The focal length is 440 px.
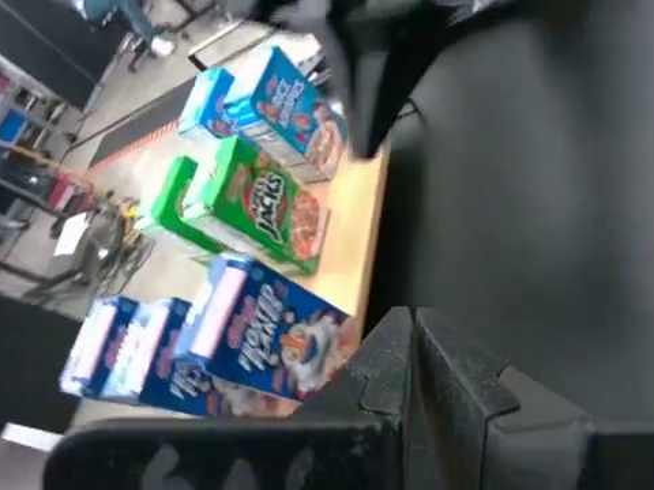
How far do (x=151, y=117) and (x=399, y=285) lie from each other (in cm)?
403.5

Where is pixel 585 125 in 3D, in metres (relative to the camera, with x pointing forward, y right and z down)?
(0.358, 0.222, -0.103)

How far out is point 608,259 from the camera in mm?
296

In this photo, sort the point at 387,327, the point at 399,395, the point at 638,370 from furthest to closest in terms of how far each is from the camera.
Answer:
the point at 638,370 → the point at 387,327 → the point at 399,395

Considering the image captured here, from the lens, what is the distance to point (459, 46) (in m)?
0.510

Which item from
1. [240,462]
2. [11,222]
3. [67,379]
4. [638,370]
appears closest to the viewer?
[240,462]

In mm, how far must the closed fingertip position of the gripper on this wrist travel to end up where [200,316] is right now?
193

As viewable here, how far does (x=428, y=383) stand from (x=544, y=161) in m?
0.342

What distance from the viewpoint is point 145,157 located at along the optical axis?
11.806 ft

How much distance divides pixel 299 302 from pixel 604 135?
0.283 meters

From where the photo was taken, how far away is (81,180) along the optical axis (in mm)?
3574

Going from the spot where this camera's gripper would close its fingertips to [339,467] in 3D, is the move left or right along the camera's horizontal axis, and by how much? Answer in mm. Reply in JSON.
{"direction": "left", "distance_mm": 21}

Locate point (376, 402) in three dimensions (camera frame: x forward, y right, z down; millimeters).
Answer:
(61, 7, 22)

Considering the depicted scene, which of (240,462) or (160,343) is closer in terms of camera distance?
(240,462)

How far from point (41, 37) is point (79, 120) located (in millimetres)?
890

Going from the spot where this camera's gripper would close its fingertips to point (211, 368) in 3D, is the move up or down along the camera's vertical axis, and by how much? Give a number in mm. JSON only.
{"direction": "down", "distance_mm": 51}

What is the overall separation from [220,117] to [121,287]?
2561 mm

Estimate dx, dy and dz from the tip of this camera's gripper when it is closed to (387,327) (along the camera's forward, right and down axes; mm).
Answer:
(-17, -9, -3)

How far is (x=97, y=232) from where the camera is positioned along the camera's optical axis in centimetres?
327.8

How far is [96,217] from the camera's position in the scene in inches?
133.56

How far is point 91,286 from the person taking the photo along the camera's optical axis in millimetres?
3019

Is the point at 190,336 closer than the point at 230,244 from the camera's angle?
Yes

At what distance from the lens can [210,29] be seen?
410.0cm

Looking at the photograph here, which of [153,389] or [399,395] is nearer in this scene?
[399,395]

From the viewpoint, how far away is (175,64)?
4.289 metres

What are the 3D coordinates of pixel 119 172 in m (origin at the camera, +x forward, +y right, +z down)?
(3.819, -1.698, -0.599)

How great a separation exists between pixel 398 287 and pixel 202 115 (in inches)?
10.01
